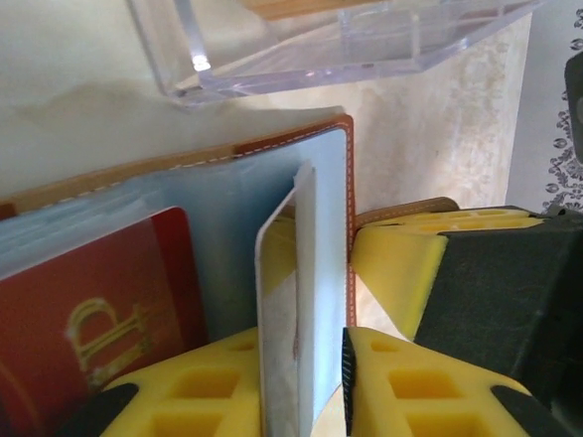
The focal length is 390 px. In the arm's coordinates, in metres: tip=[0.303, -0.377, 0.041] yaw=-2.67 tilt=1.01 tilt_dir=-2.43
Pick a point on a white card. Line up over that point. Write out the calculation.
White card: at (280, 278)
Spot straight below the gripper: (304, 340)
Gap right in the image ~ -0.011 m
Gap up in the image ~ 0.021 m
Image right, in the arm's axes = (cos(yaw), sin(yaw)) = (cos(-2.67), sin(-2.67)) = (-0.891, -0.454)
Image up, in the arm's axes = (-sin(yaw), cos(yaw)) = (0.454, -0.891)
Move = gap right * image right + gap up * image up = -0.011 * (-0.891, -0.454) + 0.021 * (0.454, -0.891) = (0.019, -0.014) m
New position = tip + move = (0.303, -0.377) + (0.019, -0.014) = (0.322, -0.391) m
Distance to move = sqrt(0.019**2 + (-0.014)**2) = 0.024 m
Lined up before the move (within 0.02 m)? 0.024 >= 0.02, so no
